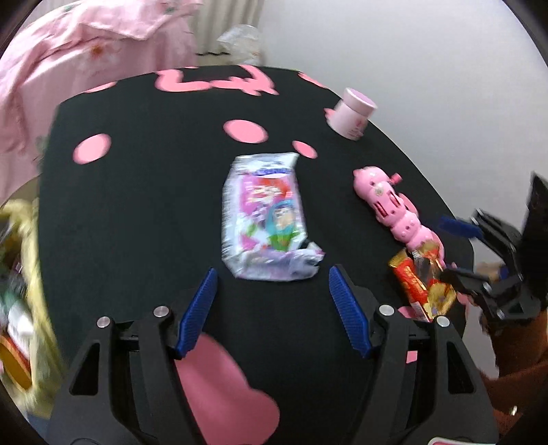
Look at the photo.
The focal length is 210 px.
is point x=212, y=133 nearer to camera compared to point x=281, y=264 no
Give me the range from the camera to point x=451, y=242. Report lengths in mm. Leave out the unit. 242
Check: point x=331, y=143 nearer than 400 millimeters to camera? yes
In three-dimensional space, how far apart are point x=212, y=133 and point x=331, y=143? Report lengths in mm. Leave out the unit. 154
Let me know the depth of point x=402, y=302. Report lengths in mm. Leave out the unit. 158
Point x=221, y=196 is how far from the camera? Report lengths in mm. Leave out the unit. 158
